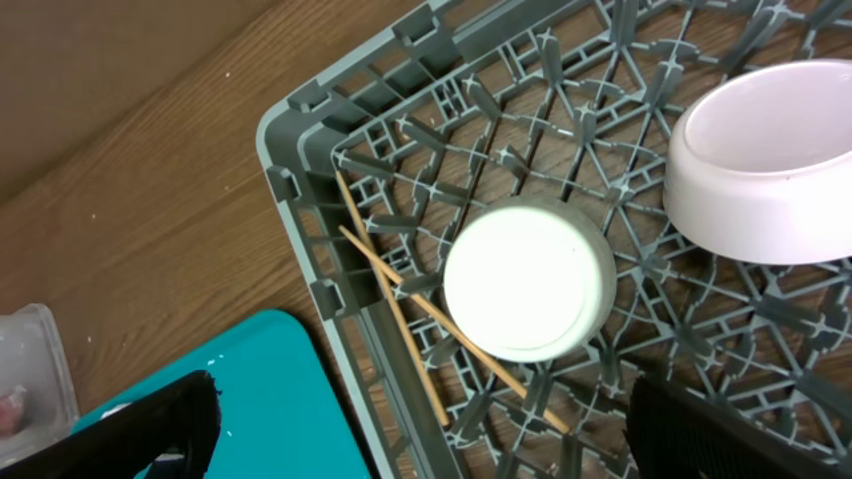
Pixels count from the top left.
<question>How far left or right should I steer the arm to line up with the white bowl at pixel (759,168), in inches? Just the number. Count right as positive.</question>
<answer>6.4</answer>
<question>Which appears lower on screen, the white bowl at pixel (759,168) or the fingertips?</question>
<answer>the fingertips</answer>
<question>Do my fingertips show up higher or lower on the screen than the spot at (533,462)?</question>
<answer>higher</answer>
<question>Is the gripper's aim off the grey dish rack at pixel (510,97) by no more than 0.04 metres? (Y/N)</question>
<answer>N</answer>
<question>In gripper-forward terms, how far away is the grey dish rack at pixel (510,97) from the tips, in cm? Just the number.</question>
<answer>30.3</answer>
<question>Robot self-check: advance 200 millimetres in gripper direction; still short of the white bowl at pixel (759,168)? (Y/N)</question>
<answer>N</answer>
